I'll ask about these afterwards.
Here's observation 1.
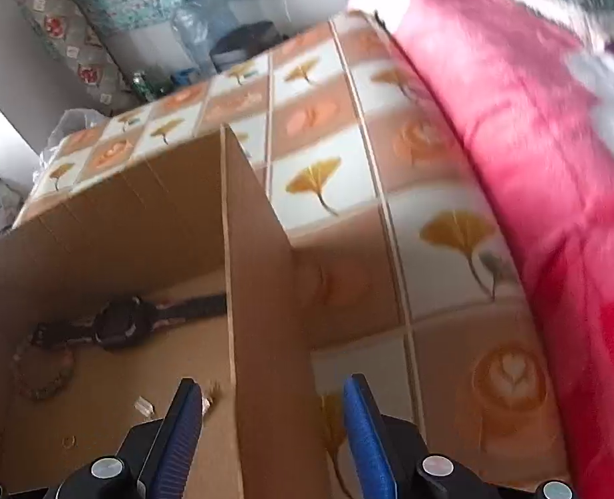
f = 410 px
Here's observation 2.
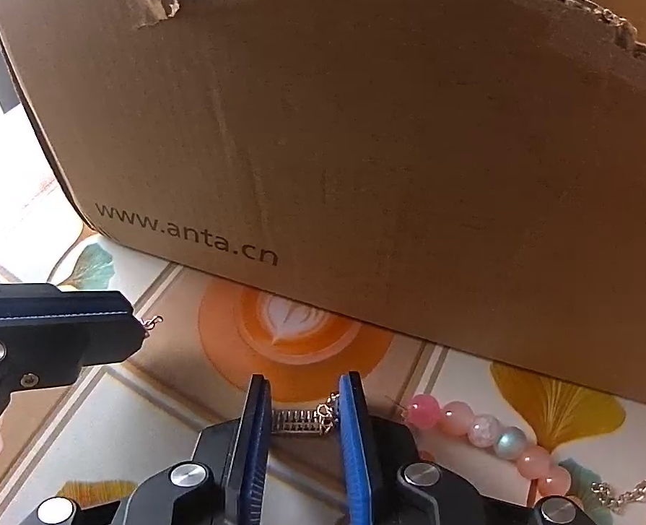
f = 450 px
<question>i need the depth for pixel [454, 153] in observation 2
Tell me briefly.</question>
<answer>I'd estimate 3.4 inches.</answer>
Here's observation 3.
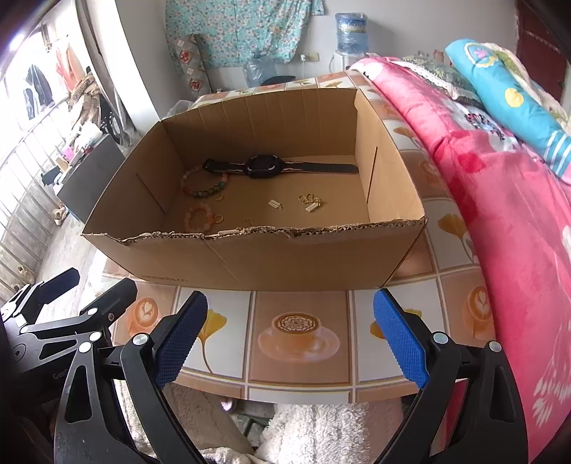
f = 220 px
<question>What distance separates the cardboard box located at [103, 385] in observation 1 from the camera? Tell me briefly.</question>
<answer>About 10.9 inches from the camera.</answer>
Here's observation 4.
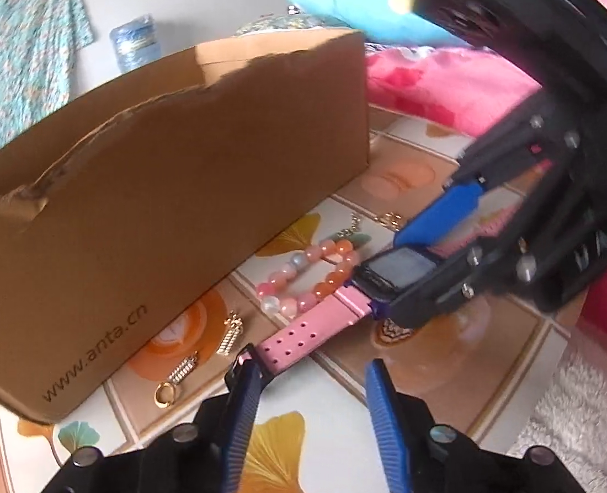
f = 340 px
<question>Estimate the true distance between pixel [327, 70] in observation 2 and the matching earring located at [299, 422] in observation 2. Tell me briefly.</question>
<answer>That's roughly 3.9 inches.</answer>
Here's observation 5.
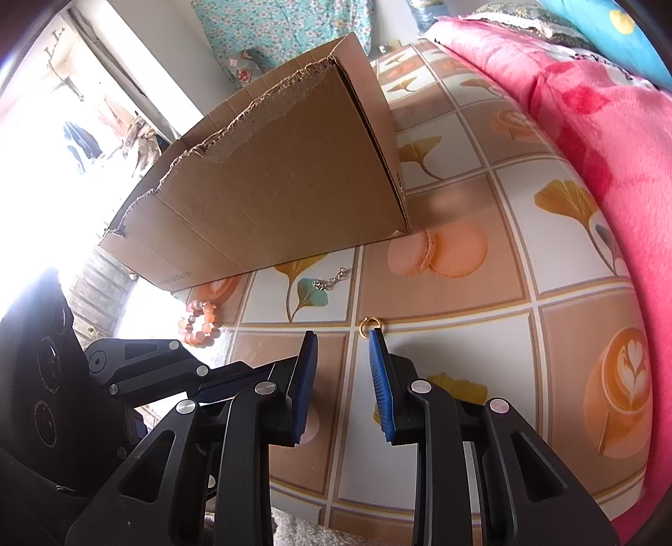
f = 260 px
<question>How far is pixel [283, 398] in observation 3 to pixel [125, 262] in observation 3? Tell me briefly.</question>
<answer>Around 8.3 inches, point to point.</answer>
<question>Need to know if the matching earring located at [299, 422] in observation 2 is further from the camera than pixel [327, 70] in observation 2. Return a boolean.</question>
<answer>True</answer>
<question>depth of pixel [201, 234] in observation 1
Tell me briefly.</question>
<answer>It's roughly 10.8 inches from the lens.</answer>
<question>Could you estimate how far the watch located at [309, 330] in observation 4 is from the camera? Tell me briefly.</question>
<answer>Somewhere near 5.9 inches.</answer>
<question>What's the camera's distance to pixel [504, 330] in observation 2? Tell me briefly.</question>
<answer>Around 4.9 inches.</answer>
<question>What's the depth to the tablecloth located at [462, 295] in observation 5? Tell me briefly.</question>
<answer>It's roughly 4.8 inches from the lens.</answer>
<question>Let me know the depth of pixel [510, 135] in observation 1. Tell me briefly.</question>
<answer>Estimated at 10.7 inches.</answer>
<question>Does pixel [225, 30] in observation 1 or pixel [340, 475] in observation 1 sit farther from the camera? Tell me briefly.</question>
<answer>Pixel [225, 30] in observation 1, I'd say.</answer>
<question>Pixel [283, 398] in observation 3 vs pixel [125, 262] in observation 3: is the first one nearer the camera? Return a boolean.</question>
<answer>True</answer>
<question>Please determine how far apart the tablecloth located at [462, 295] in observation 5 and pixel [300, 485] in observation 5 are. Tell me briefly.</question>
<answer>It's about 5.3 inches.</answer>
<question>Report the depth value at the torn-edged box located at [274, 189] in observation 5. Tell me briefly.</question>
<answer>It's 5.2 inches away.</answer>
